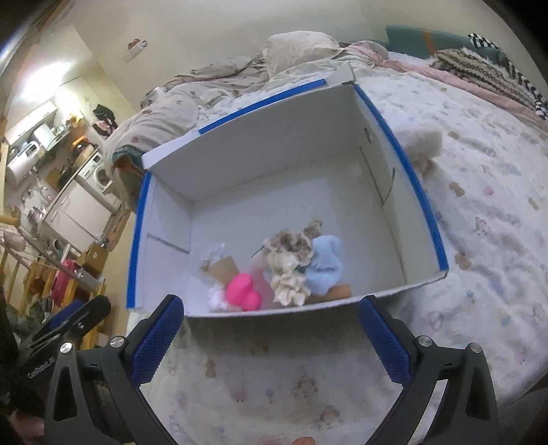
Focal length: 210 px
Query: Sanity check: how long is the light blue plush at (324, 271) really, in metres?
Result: ~0.063 m
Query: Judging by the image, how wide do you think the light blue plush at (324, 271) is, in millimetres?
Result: ~37 mm
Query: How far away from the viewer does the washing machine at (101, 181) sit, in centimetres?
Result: ~210.6 cm
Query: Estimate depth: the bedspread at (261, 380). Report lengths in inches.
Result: ~8.2 in
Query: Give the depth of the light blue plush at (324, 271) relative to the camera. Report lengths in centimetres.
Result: ~21.3 cm
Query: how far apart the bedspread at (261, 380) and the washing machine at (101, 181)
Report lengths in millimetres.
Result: ~3140 mm
